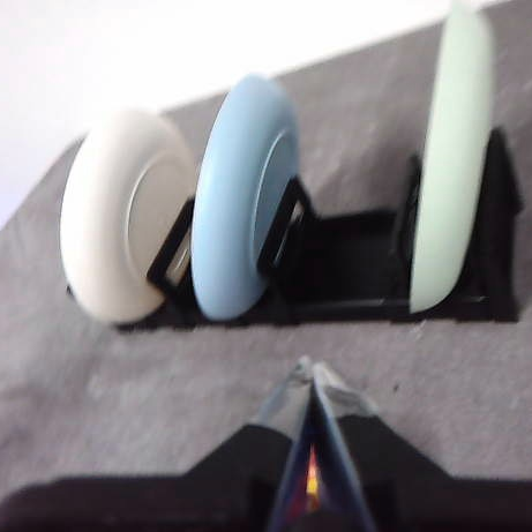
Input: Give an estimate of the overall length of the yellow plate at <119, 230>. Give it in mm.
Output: 181
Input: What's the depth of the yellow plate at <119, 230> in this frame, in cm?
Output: 42
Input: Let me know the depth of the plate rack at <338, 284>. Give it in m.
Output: 0.45
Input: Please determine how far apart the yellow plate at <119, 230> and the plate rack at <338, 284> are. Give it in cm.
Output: 19
